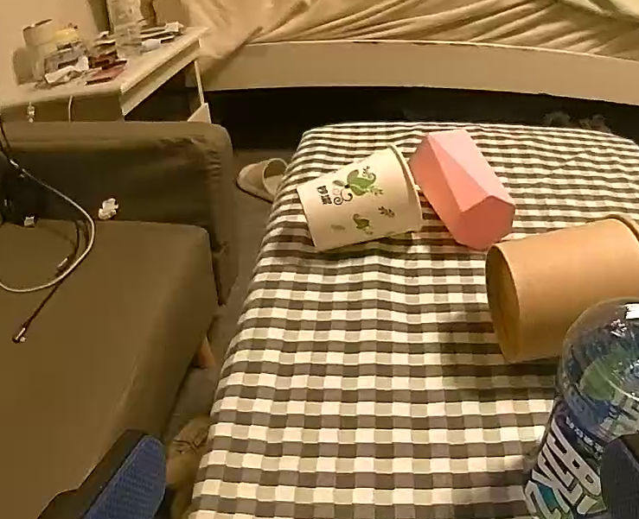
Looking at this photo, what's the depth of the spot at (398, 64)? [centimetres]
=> 138 centimetres, roughly.
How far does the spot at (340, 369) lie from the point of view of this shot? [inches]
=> 12 inches, roughly.
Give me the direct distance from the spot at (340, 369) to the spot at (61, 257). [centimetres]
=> 65 centimetres or so.
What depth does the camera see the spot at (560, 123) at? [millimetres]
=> I'd estimate 1497 millimetres.
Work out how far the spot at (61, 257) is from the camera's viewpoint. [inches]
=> Around 31 inches.
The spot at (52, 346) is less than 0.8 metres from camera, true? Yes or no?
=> yes
